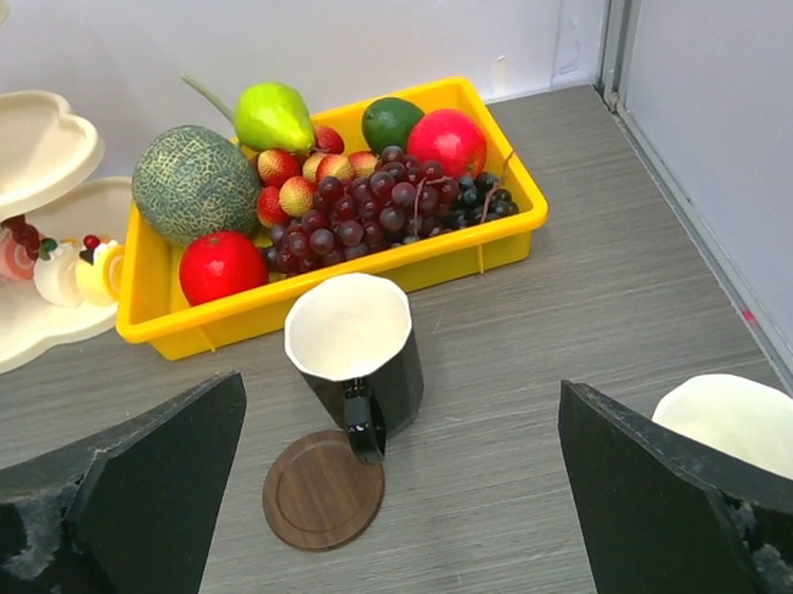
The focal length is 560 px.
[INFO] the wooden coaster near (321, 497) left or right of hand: left
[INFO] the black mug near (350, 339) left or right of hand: left
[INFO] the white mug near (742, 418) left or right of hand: right
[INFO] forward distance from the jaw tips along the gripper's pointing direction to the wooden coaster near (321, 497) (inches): 3.2
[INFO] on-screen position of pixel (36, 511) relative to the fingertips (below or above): below
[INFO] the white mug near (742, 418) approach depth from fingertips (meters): 0.071
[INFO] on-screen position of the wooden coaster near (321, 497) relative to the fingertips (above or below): below
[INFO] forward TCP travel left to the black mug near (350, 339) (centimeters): 14.8
